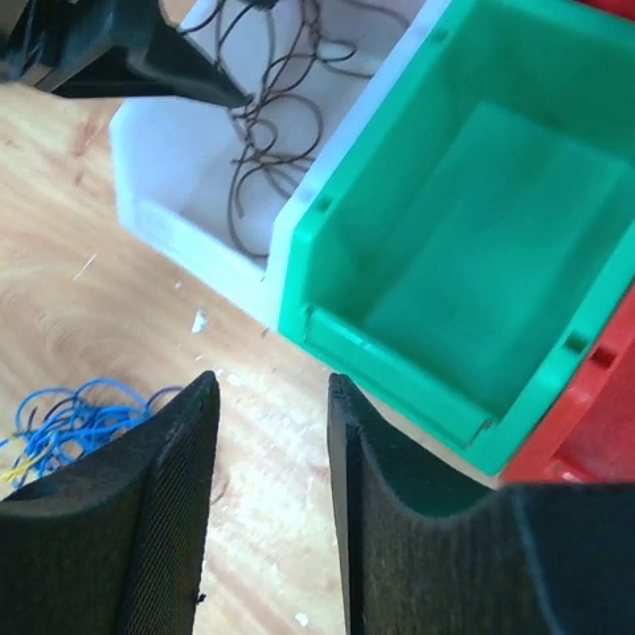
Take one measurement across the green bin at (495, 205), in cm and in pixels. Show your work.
True span: about 12.1 cm
Edges: (380, 106), (634, 275)
Span in the image = sqrt((634 - 380)^2 + (275 - 106)^2) = 305 px
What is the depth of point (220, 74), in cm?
21.4
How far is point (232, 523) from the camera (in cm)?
30.0
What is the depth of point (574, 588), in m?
0.030
